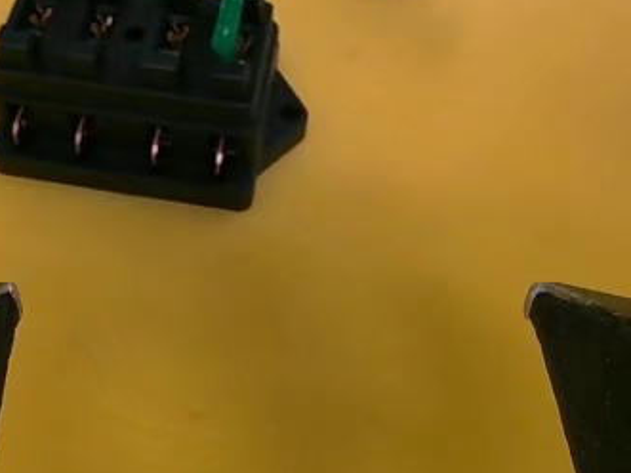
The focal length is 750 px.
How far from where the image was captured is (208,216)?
183mm

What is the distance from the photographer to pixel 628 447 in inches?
3.29

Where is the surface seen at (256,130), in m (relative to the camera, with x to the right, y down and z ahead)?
(-0.013, -0.024, 0.168)

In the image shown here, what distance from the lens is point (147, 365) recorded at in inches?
6.09

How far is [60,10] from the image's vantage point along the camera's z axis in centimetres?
17.0

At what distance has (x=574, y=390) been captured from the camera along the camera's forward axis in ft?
0.317

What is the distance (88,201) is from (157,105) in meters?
0.033

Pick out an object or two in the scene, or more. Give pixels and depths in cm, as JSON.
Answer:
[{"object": "green fuse", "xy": [235, 21], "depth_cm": 16.4}]

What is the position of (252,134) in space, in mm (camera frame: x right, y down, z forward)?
(-14, -23, 168)

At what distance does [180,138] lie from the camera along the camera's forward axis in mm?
171

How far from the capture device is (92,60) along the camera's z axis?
158 mm

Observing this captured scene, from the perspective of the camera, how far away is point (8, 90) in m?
0.164
